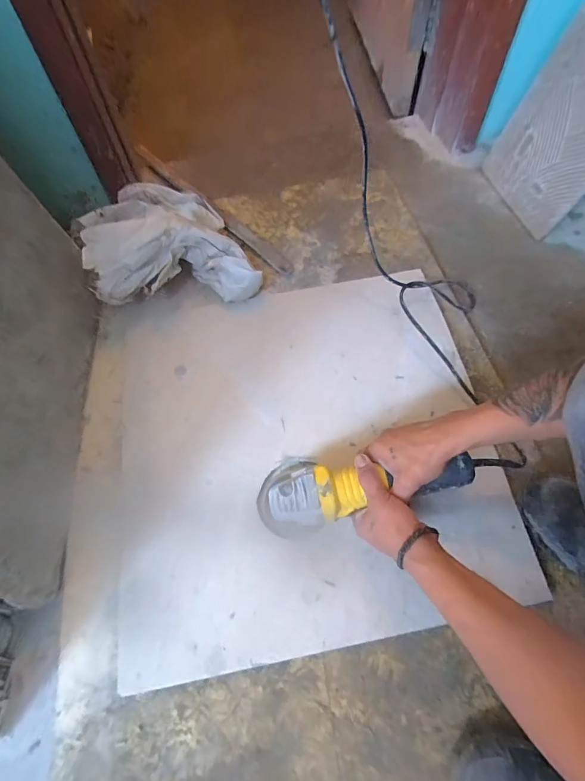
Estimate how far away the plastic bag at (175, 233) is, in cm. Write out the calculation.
Edges: (81, 260), (246, 255)
Actual size ≈ 32.4 cm
Apparent size = √((246 - 81)² + (260 - 255)²) = 165 px
Focal length ≈ 380 px
Distance = focal length × actual size / apparent size = 380 × 32.4 / 165 = 74.6 cm
